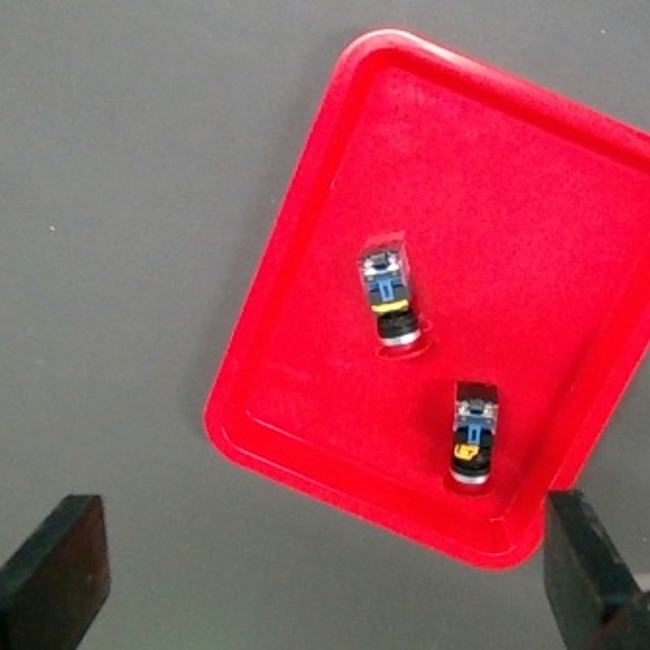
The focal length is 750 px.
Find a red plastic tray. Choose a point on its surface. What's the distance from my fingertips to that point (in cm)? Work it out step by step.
Where the fingertips would meet: pixel (328, 541), depth ≈ 16.4 cm
Red plastic tray: pixel (552, 221), depth ≈ 51.9 cm
Forward = object depth - fingertip depth = 51.9 - 16.4 = 35.5 cm
Right of the fingertips ≈ 13.3 cm
Down from the fingertips ≈ -8.7 cm
Distance = sqrt(forward^2 + right^2 + down^2) = sqrt(35.5^2 + 13.3^2 + (-8.7)^2) = 38.9 cm
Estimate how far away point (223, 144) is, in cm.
53.3
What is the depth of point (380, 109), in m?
0.514
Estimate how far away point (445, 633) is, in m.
0.601
